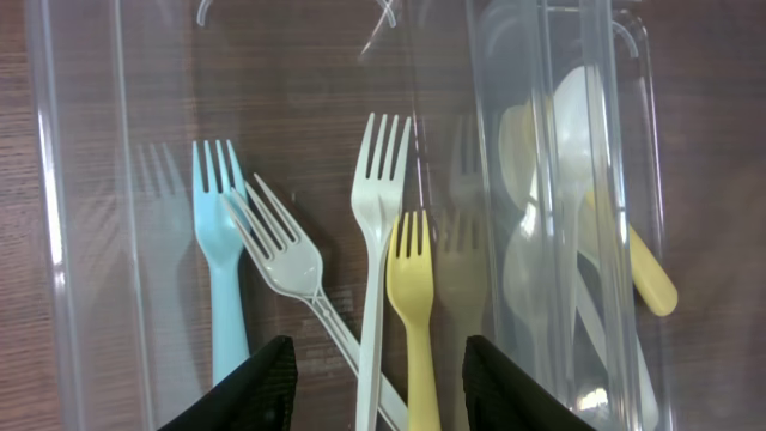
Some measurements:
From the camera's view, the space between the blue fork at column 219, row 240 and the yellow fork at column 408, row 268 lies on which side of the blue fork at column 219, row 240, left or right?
right
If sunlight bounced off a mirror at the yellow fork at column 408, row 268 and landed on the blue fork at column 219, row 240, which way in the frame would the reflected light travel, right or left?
left
